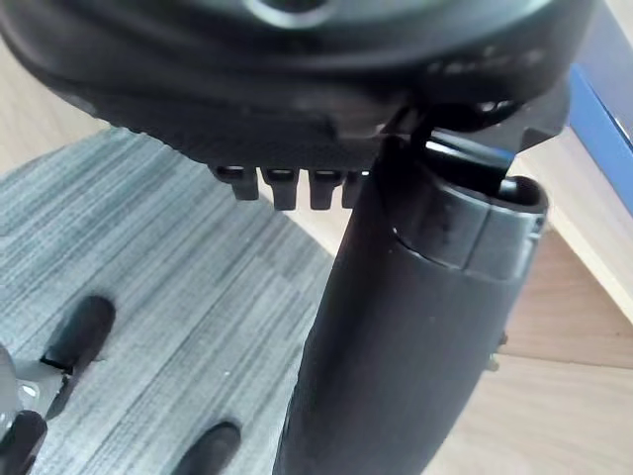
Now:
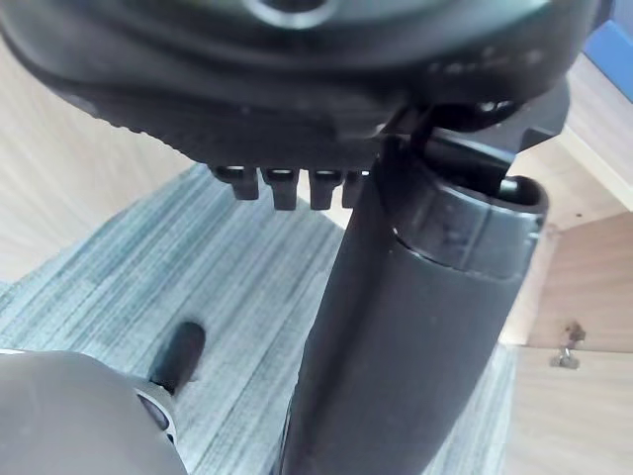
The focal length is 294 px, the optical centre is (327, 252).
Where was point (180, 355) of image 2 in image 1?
[81, 333]
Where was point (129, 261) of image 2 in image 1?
[31, 223]
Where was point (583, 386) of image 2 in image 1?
[500, 388]
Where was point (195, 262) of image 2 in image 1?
[112, 232]
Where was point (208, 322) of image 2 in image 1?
[120, 299]
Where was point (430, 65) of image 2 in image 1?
on the gripper
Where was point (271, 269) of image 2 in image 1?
[203, 249]
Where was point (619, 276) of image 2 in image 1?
[544, 286]
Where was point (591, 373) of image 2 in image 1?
[509, 376]
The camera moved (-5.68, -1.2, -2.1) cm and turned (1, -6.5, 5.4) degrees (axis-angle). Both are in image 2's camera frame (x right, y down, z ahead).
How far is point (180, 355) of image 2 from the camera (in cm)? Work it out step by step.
Same point in image 1: (81, 333)
Lens distortion: small
Without the rotation = (81, 333) rotated by (-1, 6.5, -5.4) degrees = (140, 351)
Disparity in x = 140 − 180 = -40 px
Pixels from centre = 140 − 327 = -187 px
Depth = (focal length × move right − pixels from centre × move ahead) ÷ disparity = (294 × (-5.68) − (-187) × (-2.1)) ÷ (-40) = (-1669.92 − 392.7) ÷ (-40) = -2062.62 ÷ (-40) = 51.6 cm
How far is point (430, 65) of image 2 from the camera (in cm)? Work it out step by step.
Same point in image 1: it moves with the camera, so can't triangulate
Estimated depth ≈ 4.0 cm
